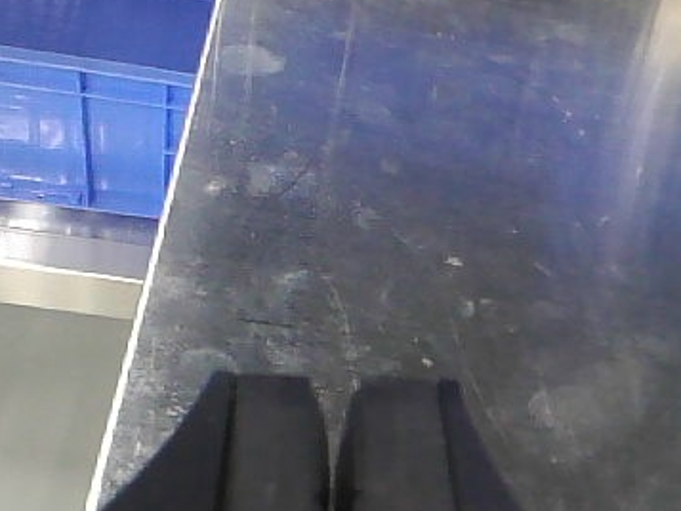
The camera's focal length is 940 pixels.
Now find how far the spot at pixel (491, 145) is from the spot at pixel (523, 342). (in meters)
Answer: about 0.084 m
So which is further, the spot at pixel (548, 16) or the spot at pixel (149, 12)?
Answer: the spot at pixel (149, 12)
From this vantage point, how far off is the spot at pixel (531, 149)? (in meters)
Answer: about 0.340 m
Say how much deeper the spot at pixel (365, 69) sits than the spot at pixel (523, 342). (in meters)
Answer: about 0.071 m
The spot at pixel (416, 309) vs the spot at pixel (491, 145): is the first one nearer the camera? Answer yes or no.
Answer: yes
